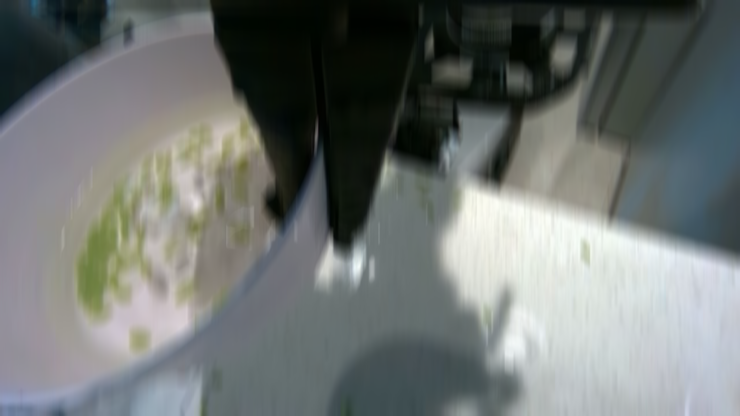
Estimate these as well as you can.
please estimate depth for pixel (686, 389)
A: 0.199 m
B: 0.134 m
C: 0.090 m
A
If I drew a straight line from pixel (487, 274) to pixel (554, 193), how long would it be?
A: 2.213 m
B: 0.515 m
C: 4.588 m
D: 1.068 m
D
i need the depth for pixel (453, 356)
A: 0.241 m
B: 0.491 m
A
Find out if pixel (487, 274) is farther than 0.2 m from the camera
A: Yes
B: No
A
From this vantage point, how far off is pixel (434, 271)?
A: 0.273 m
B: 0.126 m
A
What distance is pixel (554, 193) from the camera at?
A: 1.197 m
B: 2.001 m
A
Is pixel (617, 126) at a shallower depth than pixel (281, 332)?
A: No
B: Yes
A
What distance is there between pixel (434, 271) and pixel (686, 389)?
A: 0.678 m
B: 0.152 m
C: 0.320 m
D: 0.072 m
B
